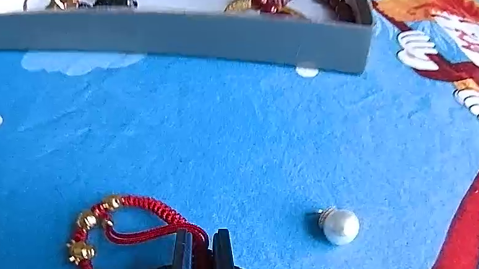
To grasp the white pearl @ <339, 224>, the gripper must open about 1.4 centimetres.
